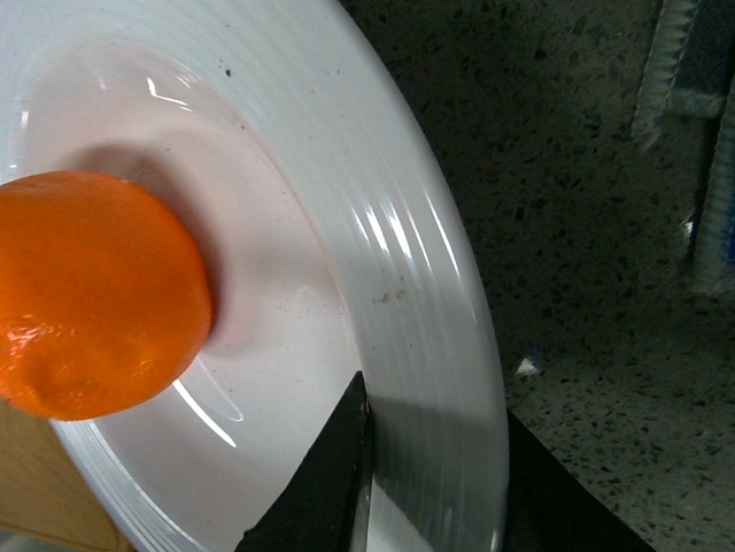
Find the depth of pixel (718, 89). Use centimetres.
8.7
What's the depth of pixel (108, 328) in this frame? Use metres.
0.107
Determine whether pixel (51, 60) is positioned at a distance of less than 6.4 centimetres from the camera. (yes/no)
no
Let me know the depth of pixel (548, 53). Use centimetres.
9.9
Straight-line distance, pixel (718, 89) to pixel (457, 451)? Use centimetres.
8.4
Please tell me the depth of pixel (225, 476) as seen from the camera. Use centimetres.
16.1
